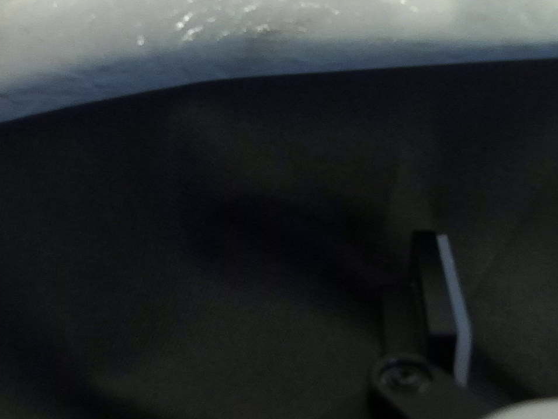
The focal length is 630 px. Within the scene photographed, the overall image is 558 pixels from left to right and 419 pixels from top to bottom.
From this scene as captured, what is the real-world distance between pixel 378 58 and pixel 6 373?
0.140m

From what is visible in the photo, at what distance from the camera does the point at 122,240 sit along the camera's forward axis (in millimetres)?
179

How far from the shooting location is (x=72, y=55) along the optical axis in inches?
7.01

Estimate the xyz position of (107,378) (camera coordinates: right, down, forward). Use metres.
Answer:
(-0.050, 0.050, 0.190)

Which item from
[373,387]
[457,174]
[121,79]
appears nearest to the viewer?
[373,387]

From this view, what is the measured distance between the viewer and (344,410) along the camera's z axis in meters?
0.101

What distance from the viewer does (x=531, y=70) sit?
14.6cm

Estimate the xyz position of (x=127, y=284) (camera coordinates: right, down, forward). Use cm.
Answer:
(-4.2, 2.1, 18.2)

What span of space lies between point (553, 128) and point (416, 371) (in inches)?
3.16

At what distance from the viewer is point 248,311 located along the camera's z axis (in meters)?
0.177

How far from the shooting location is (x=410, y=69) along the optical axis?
0.153 m

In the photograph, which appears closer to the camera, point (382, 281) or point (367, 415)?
point (367, 415)

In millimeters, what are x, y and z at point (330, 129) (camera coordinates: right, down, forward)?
(13, -20, 159)

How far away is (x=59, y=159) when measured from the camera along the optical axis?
176mm

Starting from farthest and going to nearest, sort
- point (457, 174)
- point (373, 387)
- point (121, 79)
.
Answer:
1. point (121, 79)
2. point (457, 174)
3. point (373, 387)

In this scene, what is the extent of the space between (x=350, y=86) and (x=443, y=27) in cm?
2.6

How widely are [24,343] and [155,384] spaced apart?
0.130 ft

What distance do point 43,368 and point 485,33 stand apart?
154 mm

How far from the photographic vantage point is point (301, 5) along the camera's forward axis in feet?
0.519

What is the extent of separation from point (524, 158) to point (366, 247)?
0.047 m

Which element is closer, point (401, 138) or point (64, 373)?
point (401, 138)

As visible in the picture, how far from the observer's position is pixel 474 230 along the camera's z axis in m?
0.160

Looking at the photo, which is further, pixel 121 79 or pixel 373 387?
pixel 121 79
